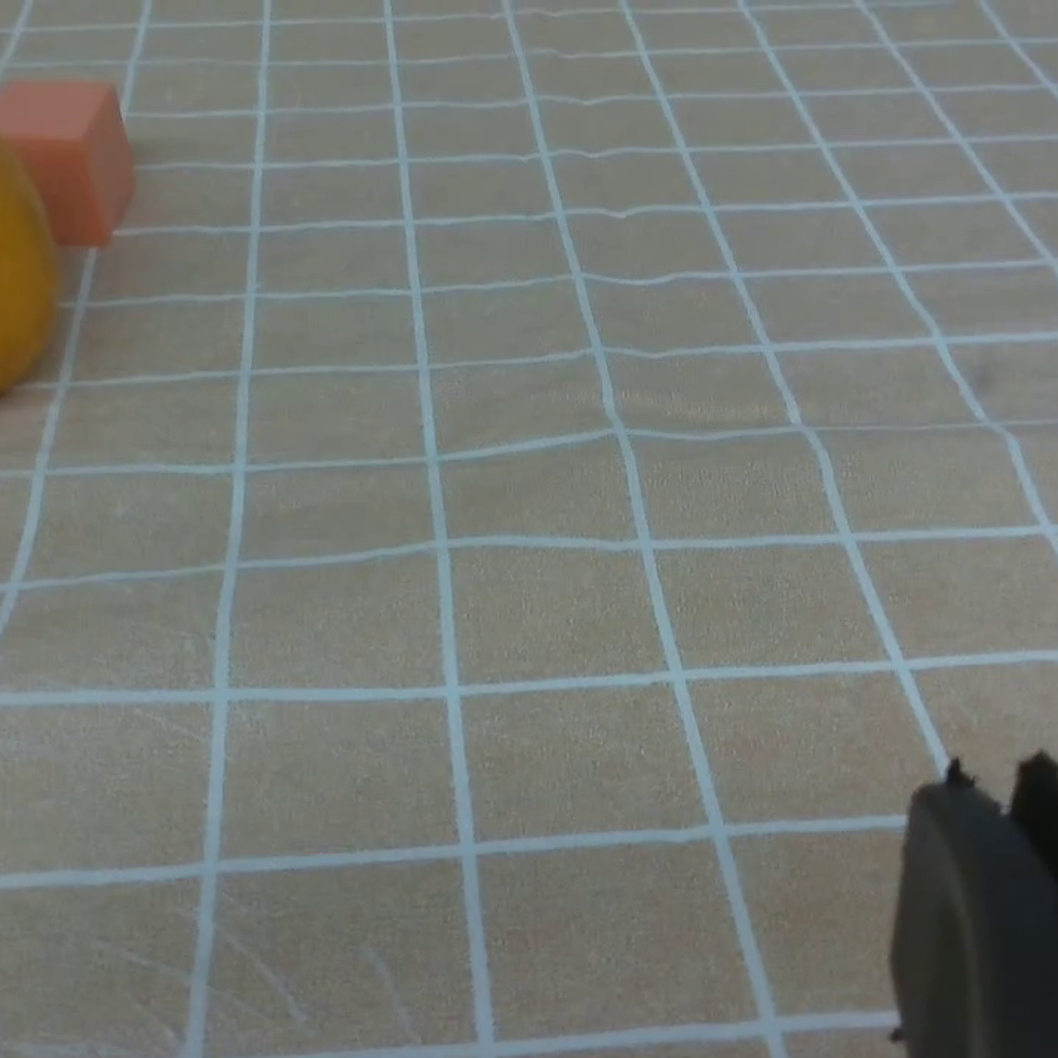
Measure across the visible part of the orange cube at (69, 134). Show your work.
Real size: about 4.9 cm
Opposite edges: (39, 80), (118, 224)
Apparent size = sqrt((118 - 39)^2 + (224 - 80)^2) = 164 px
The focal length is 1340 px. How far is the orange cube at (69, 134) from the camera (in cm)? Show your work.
Depth = focal length * real size / apparent size = 1340 * 4.9 / 164 = 40.0 cm
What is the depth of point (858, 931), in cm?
24.2
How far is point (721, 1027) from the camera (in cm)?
22.8
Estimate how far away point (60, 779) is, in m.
0.27
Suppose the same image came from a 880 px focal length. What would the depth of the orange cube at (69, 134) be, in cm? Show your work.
Depth = focal length * real size / apparent size = 880 * 4.9 / 164 = 26.3 cm
